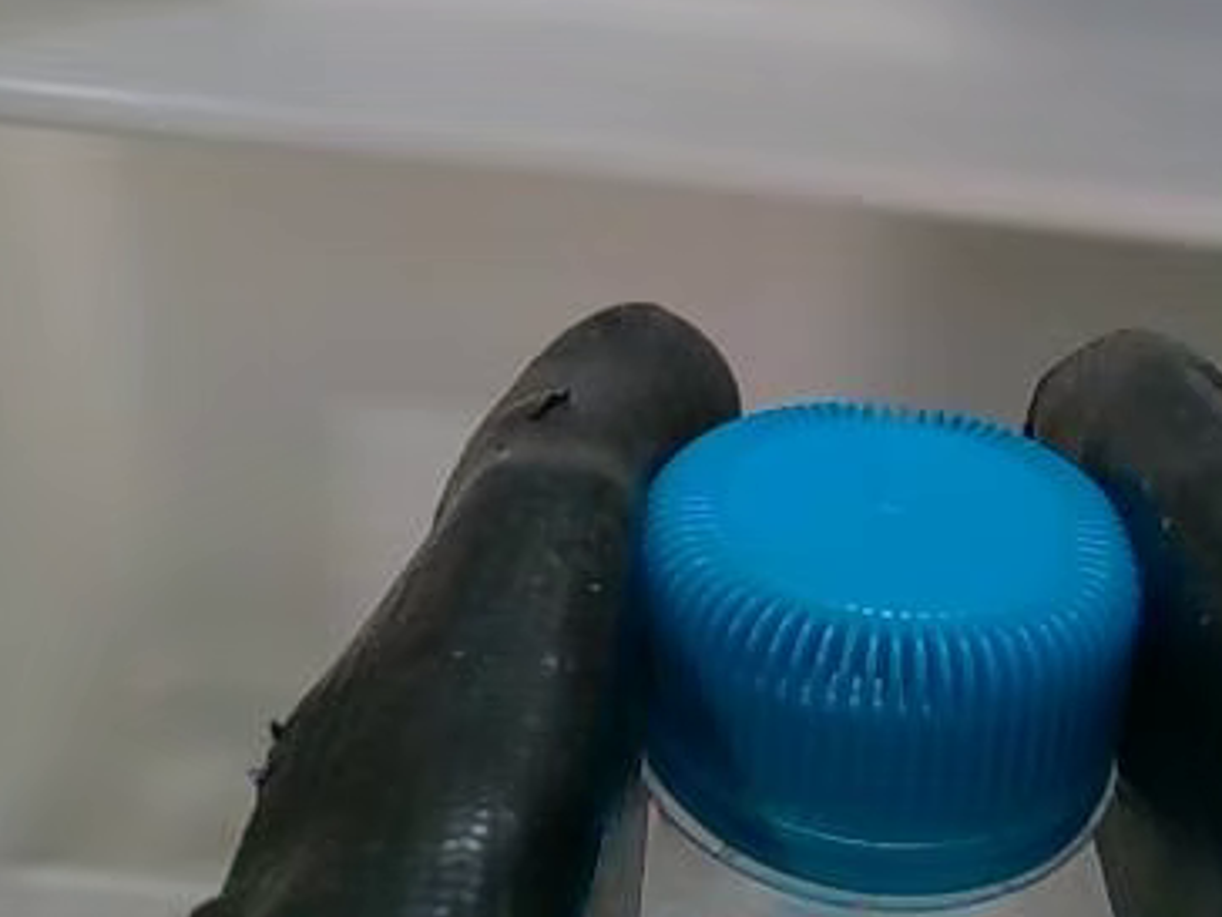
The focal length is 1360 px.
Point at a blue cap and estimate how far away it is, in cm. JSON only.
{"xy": [884, 592], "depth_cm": 6.9}
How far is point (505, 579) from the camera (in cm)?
6.4
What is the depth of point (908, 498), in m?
0.08
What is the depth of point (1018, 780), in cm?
6.9
